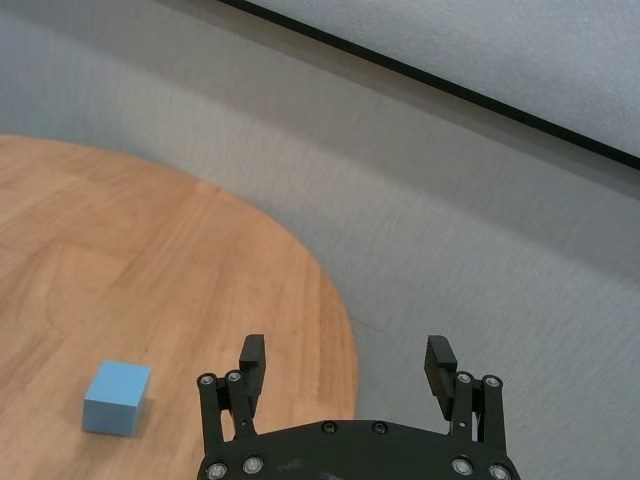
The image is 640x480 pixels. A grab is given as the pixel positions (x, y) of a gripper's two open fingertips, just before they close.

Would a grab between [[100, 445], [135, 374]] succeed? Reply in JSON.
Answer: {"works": true}

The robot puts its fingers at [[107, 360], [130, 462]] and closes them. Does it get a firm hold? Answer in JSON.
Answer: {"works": true}

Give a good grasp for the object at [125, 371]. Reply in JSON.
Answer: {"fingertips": [[73, 398], [160, 413]]}

